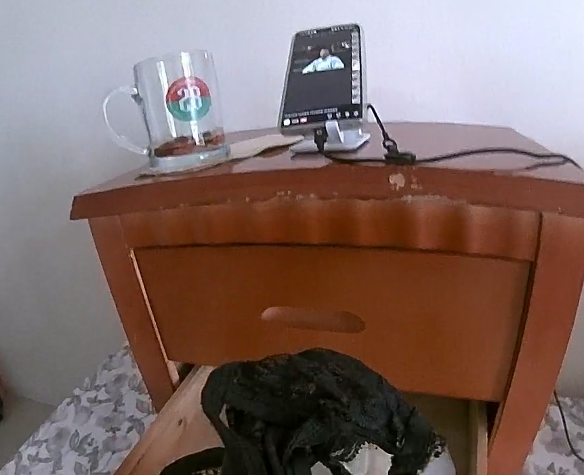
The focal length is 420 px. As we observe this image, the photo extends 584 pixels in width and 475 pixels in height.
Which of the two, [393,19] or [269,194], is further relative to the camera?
[393,19]

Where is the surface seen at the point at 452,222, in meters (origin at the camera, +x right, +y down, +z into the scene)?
(0.124, -0.017, 0.308)

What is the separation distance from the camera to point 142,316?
0.452 meters

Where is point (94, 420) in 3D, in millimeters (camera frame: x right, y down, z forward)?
(-424, 373, 751)

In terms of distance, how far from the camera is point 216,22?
692 mm

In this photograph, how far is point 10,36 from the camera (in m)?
0.809

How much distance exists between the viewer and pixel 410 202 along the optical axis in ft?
1.024

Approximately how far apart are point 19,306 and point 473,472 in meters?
1.439

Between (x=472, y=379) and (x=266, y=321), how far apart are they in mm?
212

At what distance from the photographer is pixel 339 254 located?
14.00 inches

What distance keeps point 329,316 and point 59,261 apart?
0.968 m

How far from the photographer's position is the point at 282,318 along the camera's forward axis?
0.400m

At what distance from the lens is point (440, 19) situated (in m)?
0.579

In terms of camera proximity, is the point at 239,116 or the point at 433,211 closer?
the point at 433,211

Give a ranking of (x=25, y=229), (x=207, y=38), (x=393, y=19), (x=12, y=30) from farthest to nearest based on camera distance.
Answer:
(x=25, y=229), (x=12, y=30), (x=207, y=38), (x=393, y=19)

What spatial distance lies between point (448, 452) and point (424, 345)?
0.462 ft

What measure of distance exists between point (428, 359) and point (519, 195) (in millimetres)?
181

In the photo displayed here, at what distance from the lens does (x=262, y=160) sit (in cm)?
37.1

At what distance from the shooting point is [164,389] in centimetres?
48.8

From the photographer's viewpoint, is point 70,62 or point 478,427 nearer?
point 478,427

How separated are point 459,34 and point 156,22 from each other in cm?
54.1

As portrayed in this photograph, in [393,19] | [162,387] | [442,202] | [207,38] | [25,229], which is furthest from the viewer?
[25,229]

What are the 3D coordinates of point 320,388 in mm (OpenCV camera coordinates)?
(8, 39, 104)
